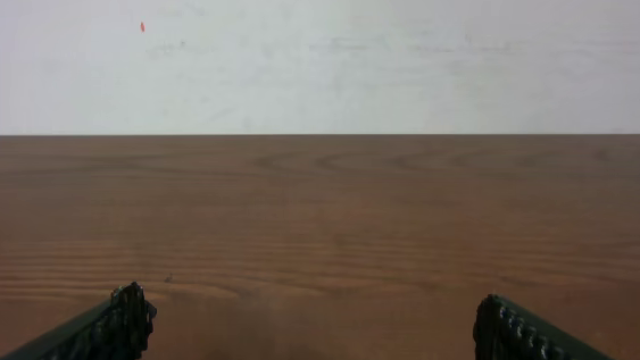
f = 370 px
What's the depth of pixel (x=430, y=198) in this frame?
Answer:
~46.4 cm
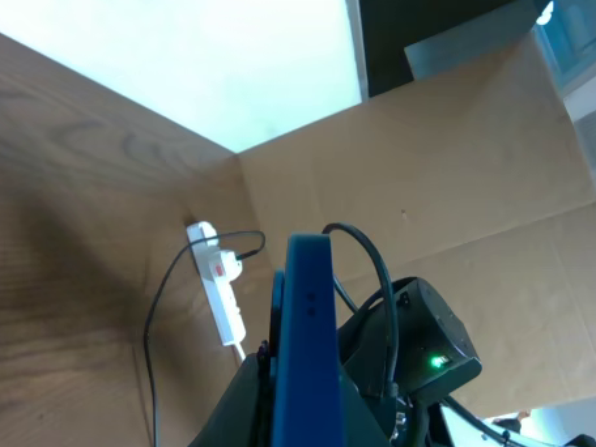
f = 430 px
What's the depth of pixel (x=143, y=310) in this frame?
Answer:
~51.2 cm
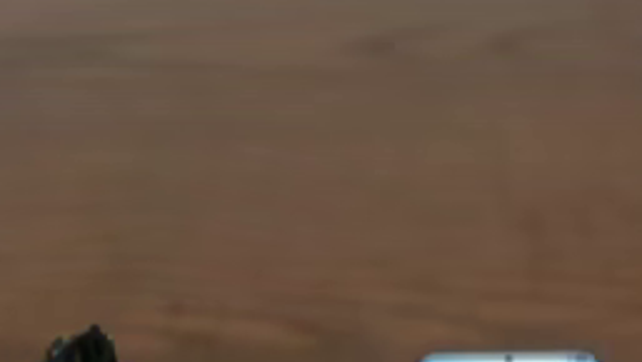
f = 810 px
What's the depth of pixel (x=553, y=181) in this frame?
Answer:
~41.5 cm
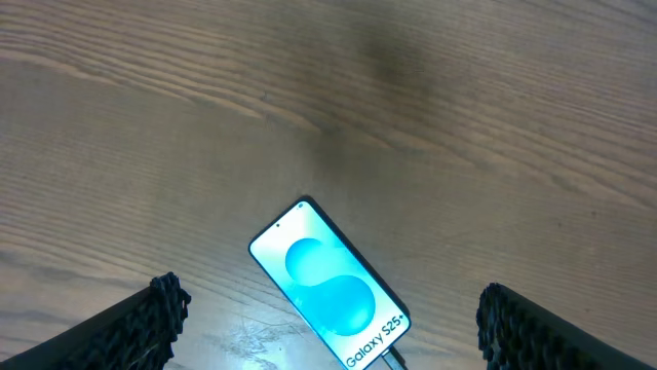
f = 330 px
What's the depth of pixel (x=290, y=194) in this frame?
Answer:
~33.1 cm
